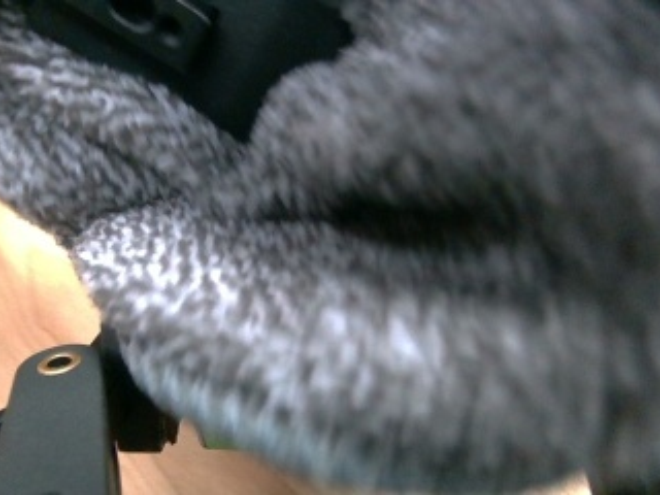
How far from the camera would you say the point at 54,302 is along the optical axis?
14.7 centimetres

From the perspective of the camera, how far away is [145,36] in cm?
6.0

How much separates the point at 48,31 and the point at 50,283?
0.374ft

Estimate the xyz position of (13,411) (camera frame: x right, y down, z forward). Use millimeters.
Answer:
(-44, 23, 59)

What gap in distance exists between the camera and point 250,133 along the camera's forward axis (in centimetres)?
6.5

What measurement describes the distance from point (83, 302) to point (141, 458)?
0.059 m

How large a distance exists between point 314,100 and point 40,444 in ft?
0.187

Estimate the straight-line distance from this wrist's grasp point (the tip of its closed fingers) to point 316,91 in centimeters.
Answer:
6.0

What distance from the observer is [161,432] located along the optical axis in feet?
0.258

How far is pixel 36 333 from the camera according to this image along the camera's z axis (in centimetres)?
13.8

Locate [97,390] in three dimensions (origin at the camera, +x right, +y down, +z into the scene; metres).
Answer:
(-0.035, 0.021, 0.064)

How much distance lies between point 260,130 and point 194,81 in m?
0.012

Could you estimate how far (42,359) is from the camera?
7.0 cm

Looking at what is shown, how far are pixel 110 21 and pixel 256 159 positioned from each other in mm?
27

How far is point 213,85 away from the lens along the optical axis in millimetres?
62

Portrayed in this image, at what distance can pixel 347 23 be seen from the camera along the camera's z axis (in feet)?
0.190

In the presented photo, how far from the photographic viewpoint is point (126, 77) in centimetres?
6.5

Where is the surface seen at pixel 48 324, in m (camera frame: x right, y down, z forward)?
(-0.094, 0.026, 0.141)

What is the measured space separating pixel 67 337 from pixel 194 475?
0.062m
